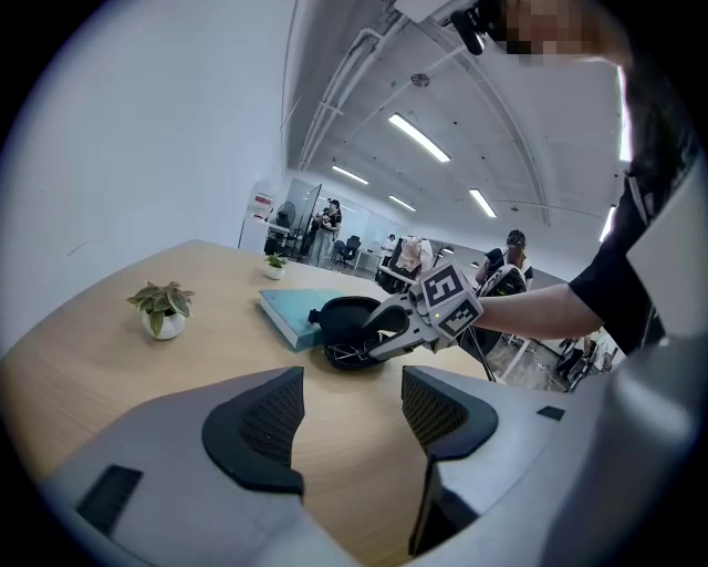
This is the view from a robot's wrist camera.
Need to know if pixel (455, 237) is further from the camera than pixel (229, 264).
yes
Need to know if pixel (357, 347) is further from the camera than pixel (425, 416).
yes
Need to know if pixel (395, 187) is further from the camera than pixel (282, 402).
yes
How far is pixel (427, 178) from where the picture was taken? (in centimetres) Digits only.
417.8
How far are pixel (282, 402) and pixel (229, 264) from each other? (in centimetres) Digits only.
59.5
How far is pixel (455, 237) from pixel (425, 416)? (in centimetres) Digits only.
569.7
